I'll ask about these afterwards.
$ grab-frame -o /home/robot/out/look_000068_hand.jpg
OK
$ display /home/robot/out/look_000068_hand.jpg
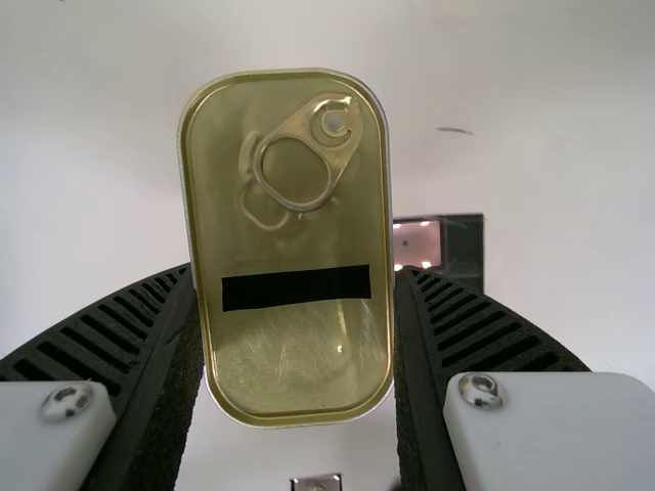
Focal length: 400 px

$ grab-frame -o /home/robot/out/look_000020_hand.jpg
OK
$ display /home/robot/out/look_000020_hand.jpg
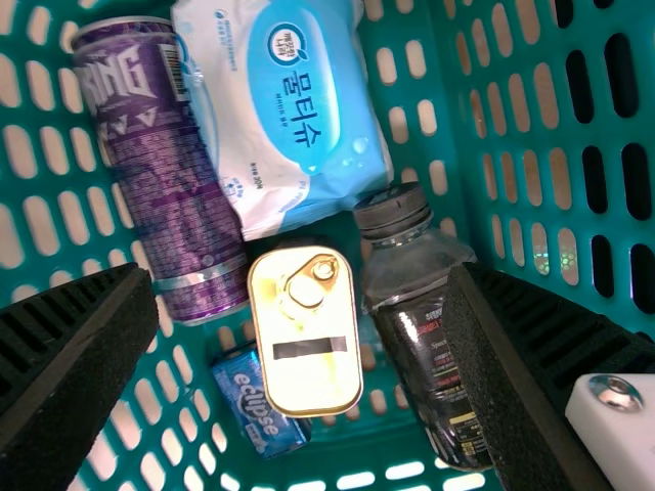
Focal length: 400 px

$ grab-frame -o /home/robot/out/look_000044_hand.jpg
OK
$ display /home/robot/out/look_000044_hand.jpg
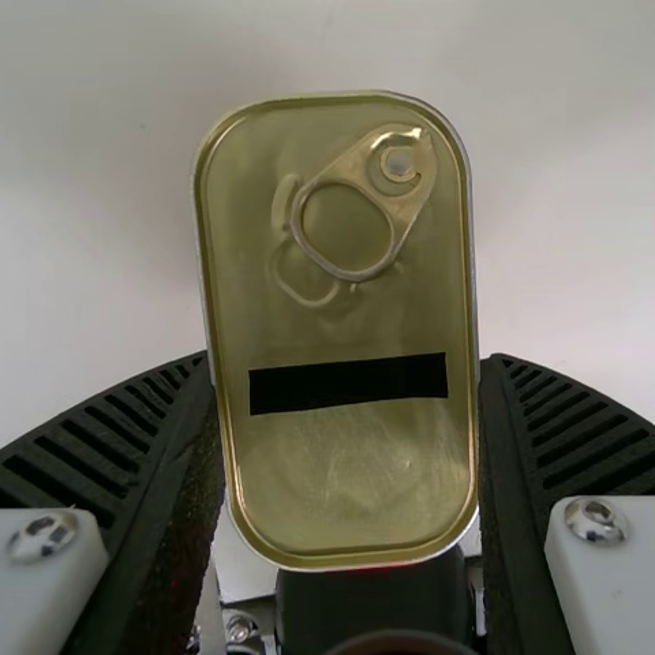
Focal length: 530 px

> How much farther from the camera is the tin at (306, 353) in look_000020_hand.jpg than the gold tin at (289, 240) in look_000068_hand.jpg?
4.6 inches
